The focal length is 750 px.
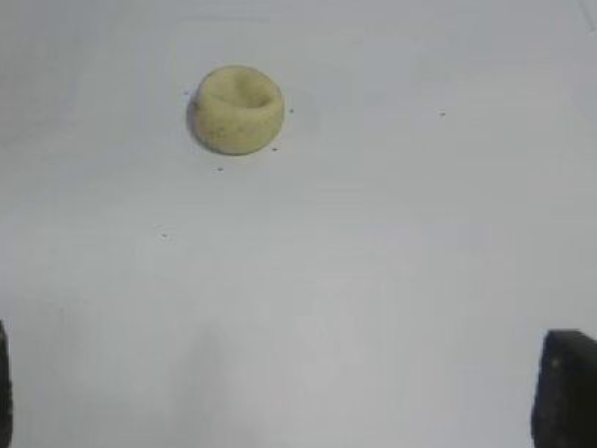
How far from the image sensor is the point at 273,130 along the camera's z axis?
0.466 meters

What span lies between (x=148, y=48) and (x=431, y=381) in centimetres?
31.4

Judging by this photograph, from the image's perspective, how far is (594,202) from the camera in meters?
0.455

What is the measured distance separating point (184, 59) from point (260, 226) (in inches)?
6.36

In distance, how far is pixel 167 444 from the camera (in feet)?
1.187

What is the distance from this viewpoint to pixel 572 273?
1.388 feet

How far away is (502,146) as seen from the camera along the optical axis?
482mm

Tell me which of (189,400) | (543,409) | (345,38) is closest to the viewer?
(543,409)

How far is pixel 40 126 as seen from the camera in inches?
19.28

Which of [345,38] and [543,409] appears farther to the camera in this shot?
[345,38]

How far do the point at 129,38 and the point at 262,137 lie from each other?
15.8 cm

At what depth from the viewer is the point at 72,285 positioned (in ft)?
1.364

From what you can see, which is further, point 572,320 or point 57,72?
point 57,72

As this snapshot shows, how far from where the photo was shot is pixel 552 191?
1.509 feet

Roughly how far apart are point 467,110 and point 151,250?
0.229 m

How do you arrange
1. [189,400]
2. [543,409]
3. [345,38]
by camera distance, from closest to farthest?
1. [543,409]
2. [189,400]
3. [345,38]

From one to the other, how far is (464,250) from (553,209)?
0.209 ft

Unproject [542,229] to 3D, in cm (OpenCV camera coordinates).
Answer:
(14.1, 0.3, 44.2)

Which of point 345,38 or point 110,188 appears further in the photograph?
point 345,38

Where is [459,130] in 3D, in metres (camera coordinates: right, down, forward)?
(0.105, -0.061, 0.490)

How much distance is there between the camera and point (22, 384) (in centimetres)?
37.9

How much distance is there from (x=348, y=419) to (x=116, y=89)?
27.9cm

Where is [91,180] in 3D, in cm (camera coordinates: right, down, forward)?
(-12.9, -2.7, 46.3)
